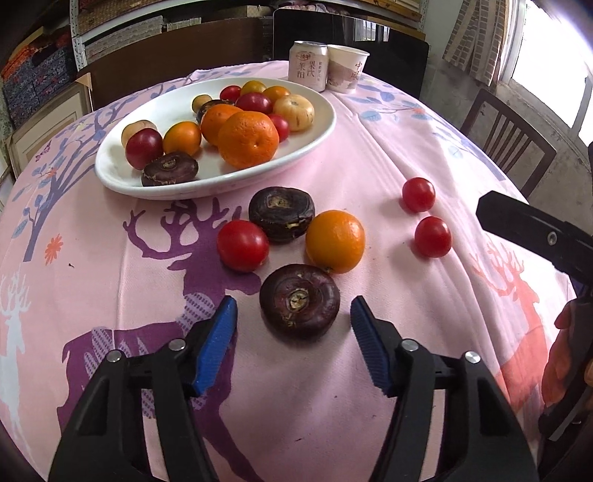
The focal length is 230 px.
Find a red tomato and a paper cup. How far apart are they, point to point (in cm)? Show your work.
Red tomato: at (242, 244), depth ≈ 12.0 cm
Paper cup: at (346, 68), depth ≈ 28.4 cm
Gap across the image ≈ 30.8 cm
Depth gap = 28.4 - 12.0 = 16.4 cm
Total distance = √(gap across the image² + depth gap²) = √(30.8² + 16.4²) = 34.9 cm
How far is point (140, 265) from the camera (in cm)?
13.1
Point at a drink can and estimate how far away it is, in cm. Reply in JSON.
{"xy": [308, 64], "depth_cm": 27.1}
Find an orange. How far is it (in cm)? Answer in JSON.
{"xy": [335, 240], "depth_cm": 12.1}
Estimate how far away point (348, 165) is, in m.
0.203
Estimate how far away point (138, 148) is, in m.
0.148
